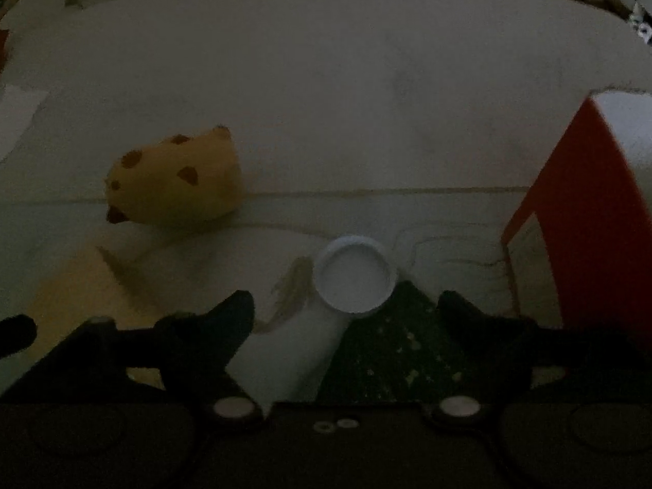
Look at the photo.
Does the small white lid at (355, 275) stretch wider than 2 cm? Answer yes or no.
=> yes
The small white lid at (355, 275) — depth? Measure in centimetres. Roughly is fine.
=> 17 cm
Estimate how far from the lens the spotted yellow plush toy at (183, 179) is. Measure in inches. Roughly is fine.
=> 6 in
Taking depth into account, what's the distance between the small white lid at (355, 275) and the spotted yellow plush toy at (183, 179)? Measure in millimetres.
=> 90 mm
